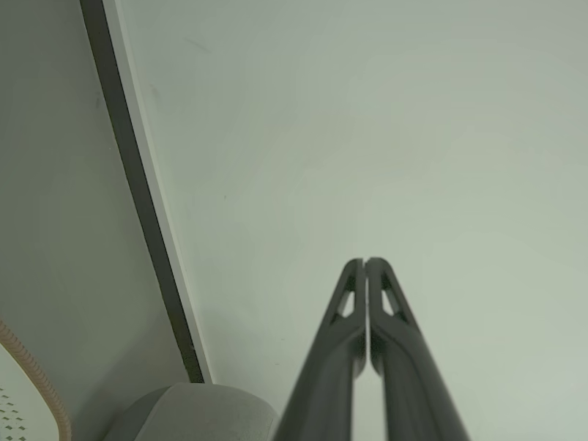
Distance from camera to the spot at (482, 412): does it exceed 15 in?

Yes.

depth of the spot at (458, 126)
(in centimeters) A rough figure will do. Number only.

63

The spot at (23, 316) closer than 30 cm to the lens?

No.

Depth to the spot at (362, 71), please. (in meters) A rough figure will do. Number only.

0.63

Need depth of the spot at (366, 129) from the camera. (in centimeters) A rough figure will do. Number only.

67

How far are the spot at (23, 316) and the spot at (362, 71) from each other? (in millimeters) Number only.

659

